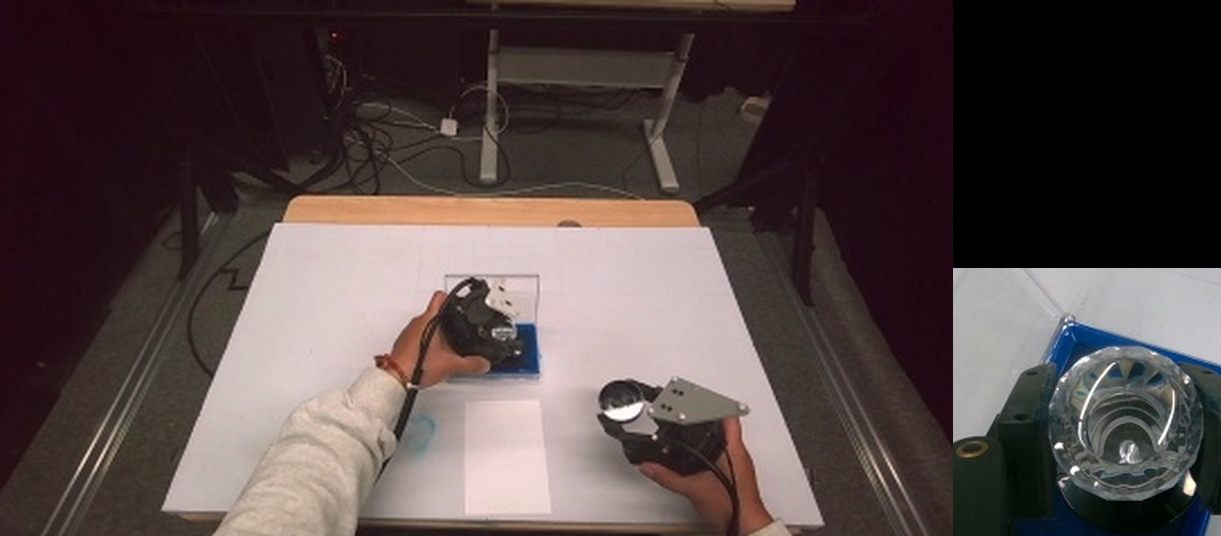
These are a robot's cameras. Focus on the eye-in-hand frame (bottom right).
1. When you look at this picture and think about how far things are from the camera, which would you say is nearer, point (1082, 535) or point (1117, 296)?
point (1082, 535)
2. Give the depth of point (1117, 284) relative to the camera. (Unit: cm)
17.8
3. Work out how far point (1091, 286) is from the camera's viewpoint. (Unit: cm)
17.9
4. what depth is point (1082, 302) at
(Unit: cm)
17.7
5. From the camera, how far is point (1212, 341)? (Unit: cm)
16.1
6. How far does point (1183, 302) lie from the point of view of this shot? (Unit: cm)
17.0
